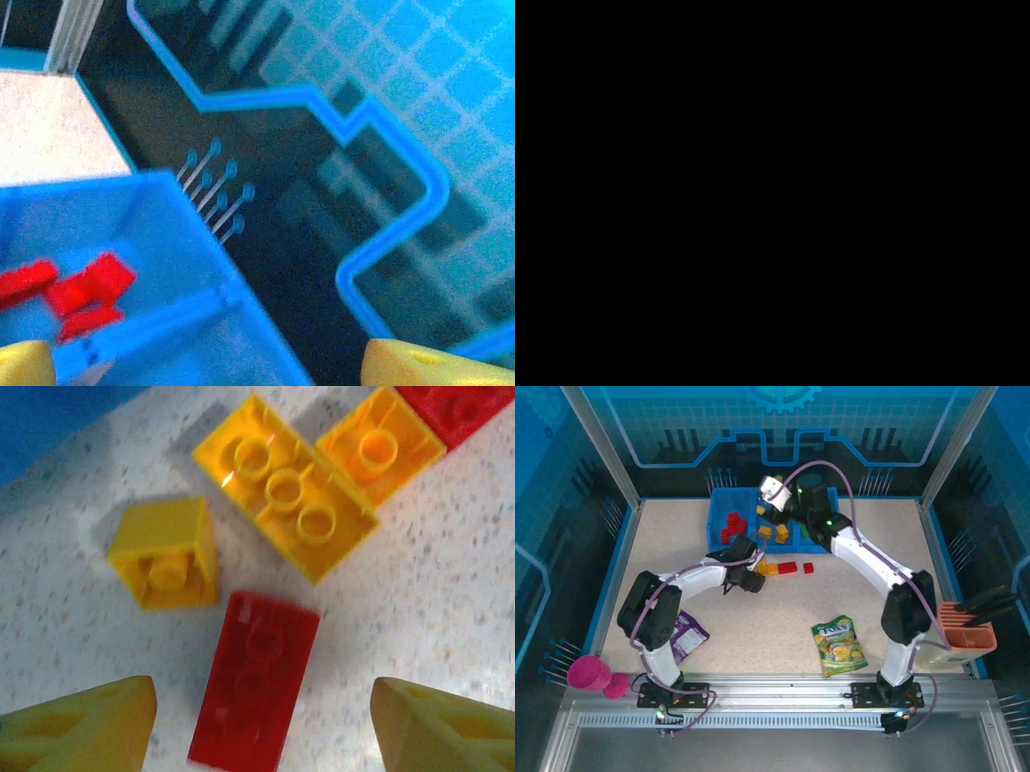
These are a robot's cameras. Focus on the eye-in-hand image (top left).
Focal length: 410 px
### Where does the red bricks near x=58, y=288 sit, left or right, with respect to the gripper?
Pretty sure it's left.

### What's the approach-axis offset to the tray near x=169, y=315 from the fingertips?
I'd say 7.7 inches.

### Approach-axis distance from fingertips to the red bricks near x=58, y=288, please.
Around 10.1 inches to go.

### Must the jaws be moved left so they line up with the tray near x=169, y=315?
Yes

